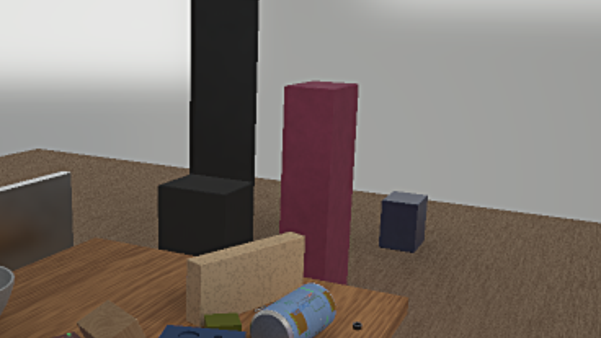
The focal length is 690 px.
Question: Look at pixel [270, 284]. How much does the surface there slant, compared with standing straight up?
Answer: 0°

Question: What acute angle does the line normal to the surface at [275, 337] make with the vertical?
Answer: 90°

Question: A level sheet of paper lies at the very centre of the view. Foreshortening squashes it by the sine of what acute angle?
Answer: 12°

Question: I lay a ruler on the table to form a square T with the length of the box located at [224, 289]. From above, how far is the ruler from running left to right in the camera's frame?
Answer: 43°

